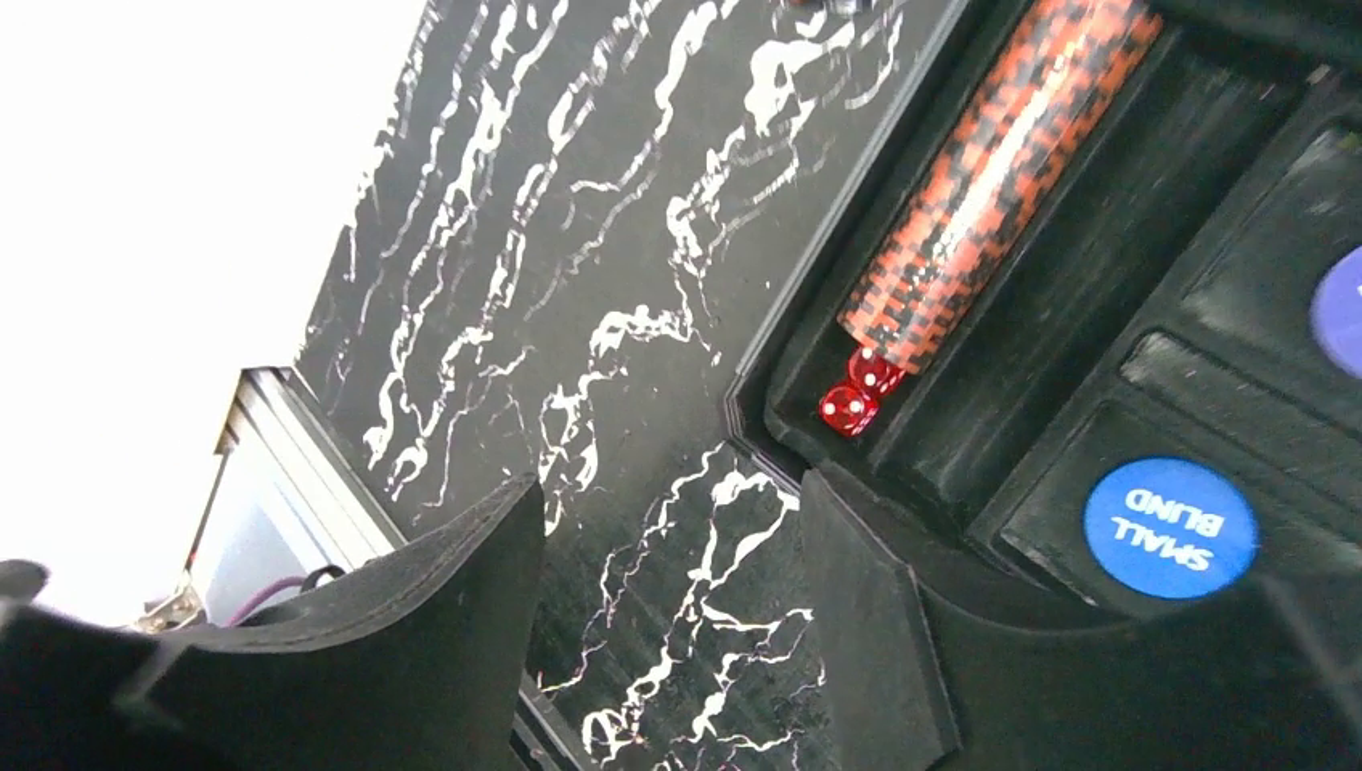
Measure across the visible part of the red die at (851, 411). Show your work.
True size ≈ 2.0 cm
Edges: (825, 393), (867, 423)
Size in the image = √((867 - 825)² + (423 - 393)²) = 52 px
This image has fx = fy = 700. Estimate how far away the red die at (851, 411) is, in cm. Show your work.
Depth = focal length · true size / size in the image = 700 · 2.0 / 52 = 26.9 cm
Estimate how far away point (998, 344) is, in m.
0.262
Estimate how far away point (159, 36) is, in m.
0.386
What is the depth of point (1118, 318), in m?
0.236
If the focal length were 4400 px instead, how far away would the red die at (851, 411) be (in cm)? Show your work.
Depth = focal length · true size / size in the image = 4400 · 2.0 / 52 = 169.2 cm
